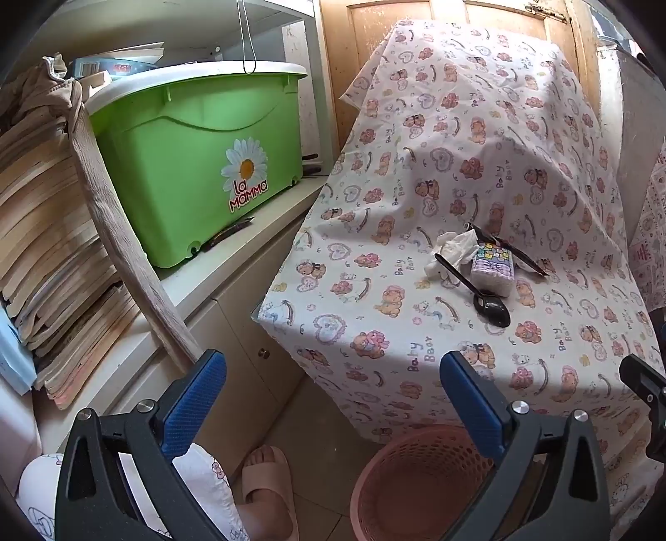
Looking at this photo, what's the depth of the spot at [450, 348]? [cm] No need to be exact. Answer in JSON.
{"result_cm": 20}
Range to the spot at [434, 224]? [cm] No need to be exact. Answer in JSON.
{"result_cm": 34}
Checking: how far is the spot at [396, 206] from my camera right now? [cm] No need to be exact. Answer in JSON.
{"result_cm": 33}
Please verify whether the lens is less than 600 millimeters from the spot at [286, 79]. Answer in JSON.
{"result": true}
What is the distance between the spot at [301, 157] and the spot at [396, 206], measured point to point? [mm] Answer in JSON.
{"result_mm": 301}
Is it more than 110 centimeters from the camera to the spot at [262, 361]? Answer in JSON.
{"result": false}
